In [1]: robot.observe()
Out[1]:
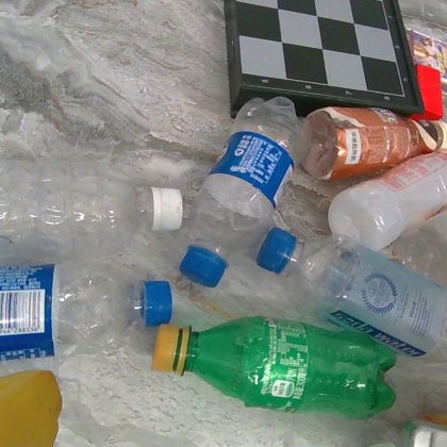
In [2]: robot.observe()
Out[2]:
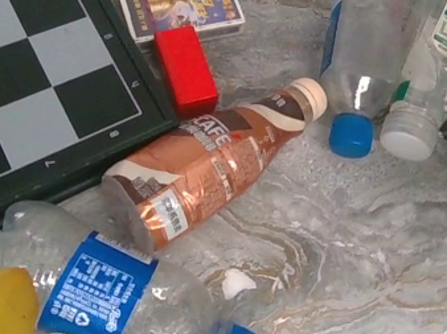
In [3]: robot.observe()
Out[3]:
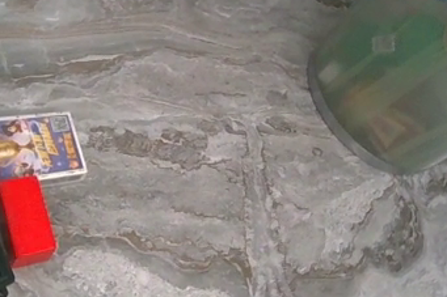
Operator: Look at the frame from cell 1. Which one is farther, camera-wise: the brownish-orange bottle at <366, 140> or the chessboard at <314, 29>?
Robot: the chessboard
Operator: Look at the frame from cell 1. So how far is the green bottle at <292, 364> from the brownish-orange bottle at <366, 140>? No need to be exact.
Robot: about 19 cm
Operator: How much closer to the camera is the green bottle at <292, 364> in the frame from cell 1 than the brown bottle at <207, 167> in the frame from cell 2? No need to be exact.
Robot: 5 cm
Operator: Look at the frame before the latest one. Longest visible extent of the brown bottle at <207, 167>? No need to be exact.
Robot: about 17 cm
